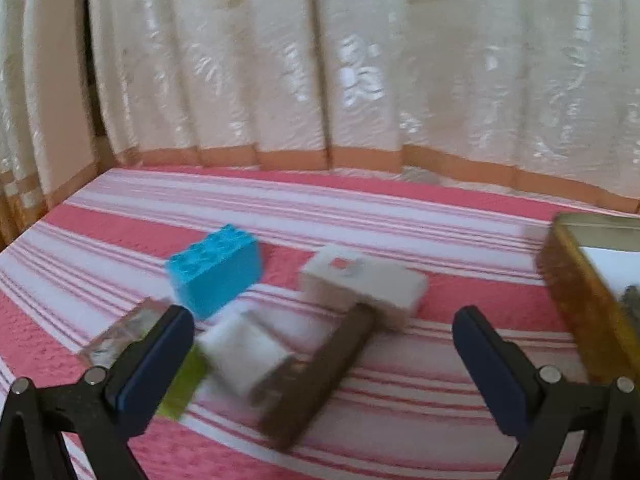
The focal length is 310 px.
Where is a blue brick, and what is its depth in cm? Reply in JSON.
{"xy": [207, 274], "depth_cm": 19.2}
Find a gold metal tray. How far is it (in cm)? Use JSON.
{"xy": [579, 284], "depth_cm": 16.8}
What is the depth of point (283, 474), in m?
0.114
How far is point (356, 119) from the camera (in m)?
0.350
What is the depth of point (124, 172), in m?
0.440
